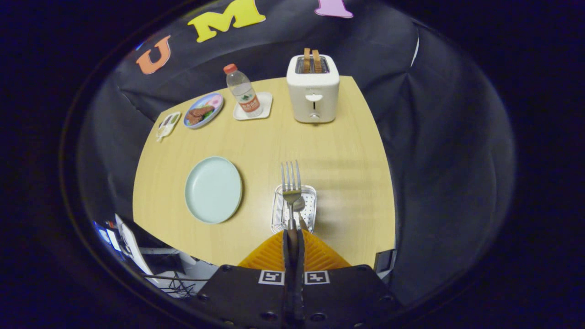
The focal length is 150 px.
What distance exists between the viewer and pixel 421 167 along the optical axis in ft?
1.57

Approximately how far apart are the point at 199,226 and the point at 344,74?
3.102ft

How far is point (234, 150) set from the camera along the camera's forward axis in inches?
16.34

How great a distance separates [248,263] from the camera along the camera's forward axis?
7.3 centimetres

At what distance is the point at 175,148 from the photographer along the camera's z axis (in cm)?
44.9

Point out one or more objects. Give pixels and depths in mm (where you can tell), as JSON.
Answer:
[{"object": "toaster", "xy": [313, 92], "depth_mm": 287}, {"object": "plate", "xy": [213, 189], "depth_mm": 363}, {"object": "fork", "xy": [291, 187]}, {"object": "wire cutlery holder", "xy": [311, 198]}]

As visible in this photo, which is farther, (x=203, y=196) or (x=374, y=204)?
(x=203, y=196)

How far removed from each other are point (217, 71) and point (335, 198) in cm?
83.3

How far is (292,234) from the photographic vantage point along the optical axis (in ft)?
0.41

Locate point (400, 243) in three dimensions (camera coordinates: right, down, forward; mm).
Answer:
(411, 351, 391)

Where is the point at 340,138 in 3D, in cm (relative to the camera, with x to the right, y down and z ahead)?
(12.3, -9.2, 39.8)

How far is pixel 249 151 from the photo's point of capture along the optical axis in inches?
16.08

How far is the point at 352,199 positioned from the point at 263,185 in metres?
0.22

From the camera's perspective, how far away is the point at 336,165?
0.37 metres

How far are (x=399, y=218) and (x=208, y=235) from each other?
68.9cm

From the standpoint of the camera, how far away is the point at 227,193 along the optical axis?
354mm

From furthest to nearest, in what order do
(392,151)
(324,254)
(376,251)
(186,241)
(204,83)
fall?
(392,151), (204,83), (186,241), (376,251), (324,254)
